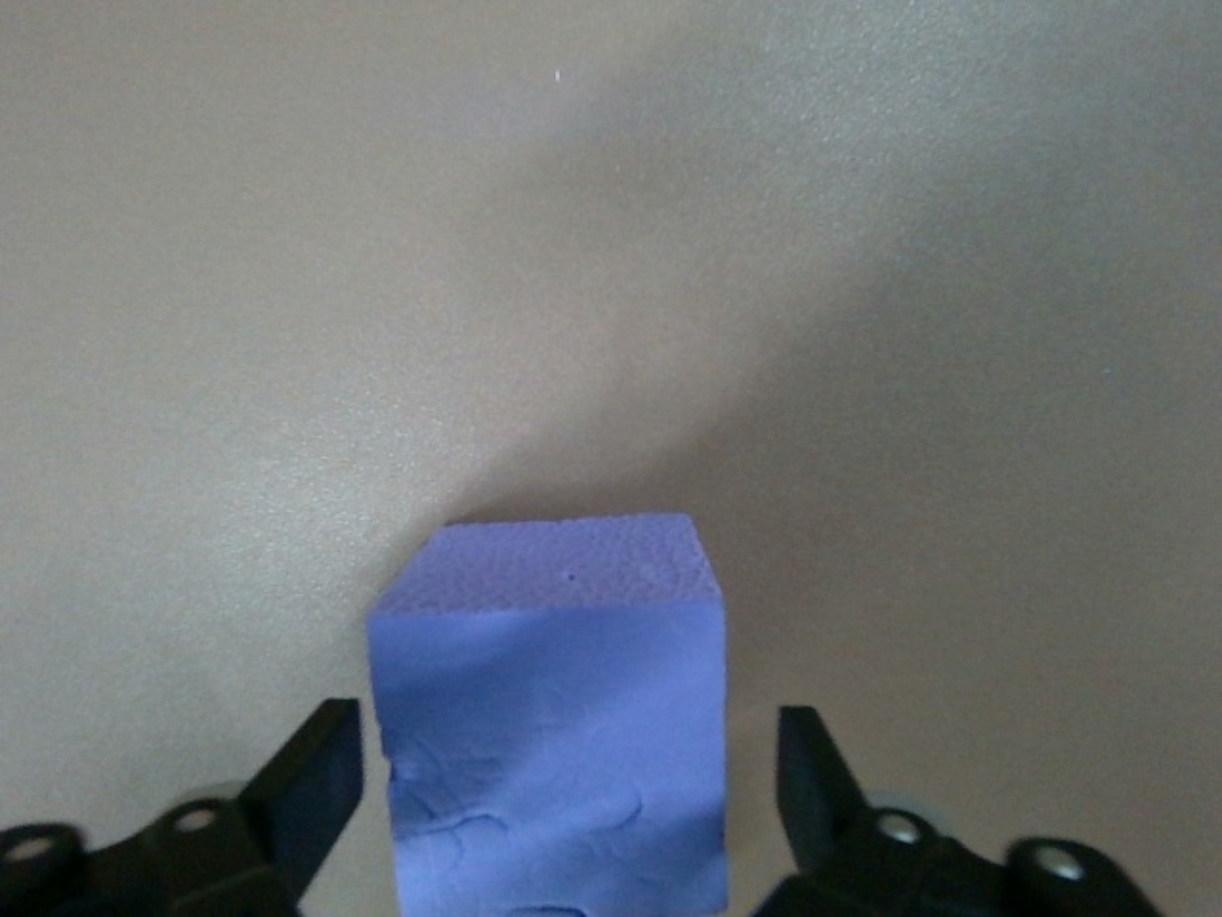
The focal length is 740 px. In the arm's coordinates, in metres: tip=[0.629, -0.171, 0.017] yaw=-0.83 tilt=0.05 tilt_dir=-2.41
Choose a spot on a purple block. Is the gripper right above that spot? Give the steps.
Purple block: pixel (552, 744)
Going straight down, the gripper lands at: (570, 746)
Error right in the image ≈ 0.000 m
Error up in the image ≈ 0.021 m
Image right, in the arm's axes = (cos(yaw), sin(yaw)) = (cos(-0.83), sin(-0.83)) = (0.675, -0.738)
Image up, in the arm's axes = (-sin(yaw), cos(yaw)) = (0.738, 0.675)
Move = error right × image right + error up × image up = 0.000 × (0.675, -0.738) + 0.021 × (0.738, 0.675) = (0.015, 0.014) m
Goal = tip + move = (0.629, -0.171) + (0.015, 0.014) = (0.644, -0.157) m
Length of the move = √(0.015² + 0.014²) = 0.021 m
Lined up (within 0.02 m)? 0.021 ≥ 0.02, so no
